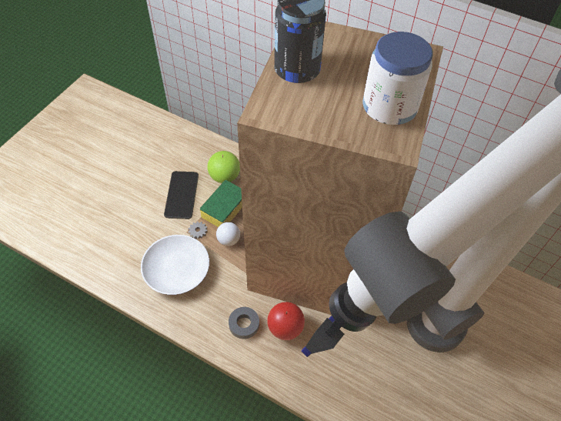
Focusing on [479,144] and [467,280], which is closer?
[467,280]

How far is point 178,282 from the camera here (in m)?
1.28

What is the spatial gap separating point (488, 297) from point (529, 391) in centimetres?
21.7

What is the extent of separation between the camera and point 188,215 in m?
1.38

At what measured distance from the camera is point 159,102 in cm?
252.2

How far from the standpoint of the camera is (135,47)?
2.73 metres

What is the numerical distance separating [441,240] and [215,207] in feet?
2.52

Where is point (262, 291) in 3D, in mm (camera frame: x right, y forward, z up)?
(-40, 1254, -182)

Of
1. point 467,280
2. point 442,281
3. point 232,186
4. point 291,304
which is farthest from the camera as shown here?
point 232,186

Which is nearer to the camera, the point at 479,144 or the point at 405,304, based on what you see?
the point at 405,304

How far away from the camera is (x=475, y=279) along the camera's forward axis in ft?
3.29

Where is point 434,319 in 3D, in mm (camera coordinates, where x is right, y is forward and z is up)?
(311, 1124, -219)

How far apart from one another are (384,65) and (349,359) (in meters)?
0.68

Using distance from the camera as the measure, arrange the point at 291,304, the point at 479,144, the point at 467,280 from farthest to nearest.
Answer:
1. the point at 479,144
2. the point at 291,304
3. the point at 467,280

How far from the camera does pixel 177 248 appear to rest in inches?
52.04

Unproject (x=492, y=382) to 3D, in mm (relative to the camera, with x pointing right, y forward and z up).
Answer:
(446, 1170, -360)

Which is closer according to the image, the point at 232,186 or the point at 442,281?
the point at 442,281

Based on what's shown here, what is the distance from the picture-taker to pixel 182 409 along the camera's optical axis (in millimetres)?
1768

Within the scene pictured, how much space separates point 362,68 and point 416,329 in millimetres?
594

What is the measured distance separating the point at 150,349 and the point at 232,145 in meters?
0.80

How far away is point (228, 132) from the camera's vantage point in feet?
6.94

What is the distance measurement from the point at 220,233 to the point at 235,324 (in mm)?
219

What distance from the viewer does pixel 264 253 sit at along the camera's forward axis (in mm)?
1111
